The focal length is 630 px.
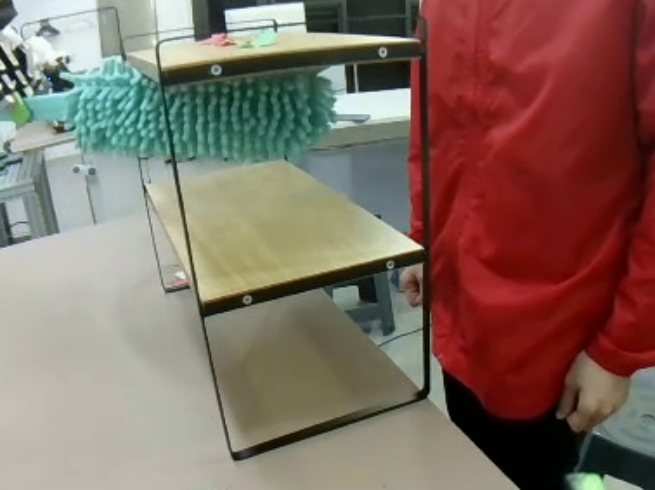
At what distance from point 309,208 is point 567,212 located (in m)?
0.27

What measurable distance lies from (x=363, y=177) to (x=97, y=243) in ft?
10.58

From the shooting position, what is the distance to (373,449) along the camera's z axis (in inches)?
21.27

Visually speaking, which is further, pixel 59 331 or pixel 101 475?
pixel 59 331

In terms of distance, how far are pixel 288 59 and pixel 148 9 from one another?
6.28 metres

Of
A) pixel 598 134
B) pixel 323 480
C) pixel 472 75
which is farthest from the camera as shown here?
pixel 472 75

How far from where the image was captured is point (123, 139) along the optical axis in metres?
0.62

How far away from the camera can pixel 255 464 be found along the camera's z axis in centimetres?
53.1

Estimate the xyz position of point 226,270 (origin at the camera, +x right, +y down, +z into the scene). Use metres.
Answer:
(-0.088, 0.021, 0.533)

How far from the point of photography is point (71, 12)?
5628 millimetres

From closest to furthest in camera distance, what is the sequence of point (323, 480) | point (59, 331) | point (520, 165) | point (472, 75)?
point (323, 480)
point (520, 165)
point (472, 75)
point (59, 331)

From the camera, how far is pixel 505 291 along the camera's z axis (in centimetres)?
65.3

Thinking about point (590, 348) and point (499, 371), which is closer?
point (590, 348)

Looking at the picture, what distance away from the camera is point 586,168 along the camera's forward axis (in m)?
0.56

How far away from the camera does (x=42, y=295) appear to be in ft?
3.00

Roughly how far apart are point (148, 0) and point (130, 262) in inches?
227.06

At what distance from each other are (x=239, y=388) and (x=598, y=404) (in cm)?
38.0

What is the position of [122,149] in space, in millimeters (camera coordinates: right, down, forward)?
(-217, -104, 633)

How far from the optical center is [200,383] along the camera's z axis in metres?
0.66

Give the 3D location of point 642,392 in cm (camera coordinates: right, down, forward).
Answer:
(70.0, 31.6, 123.7)

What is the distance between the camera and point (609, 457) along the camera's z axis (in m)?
1.10

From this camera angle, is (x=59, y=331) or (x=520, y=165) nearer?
(x=520, y=165)

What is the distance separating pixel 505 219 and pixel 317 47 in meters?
0.29
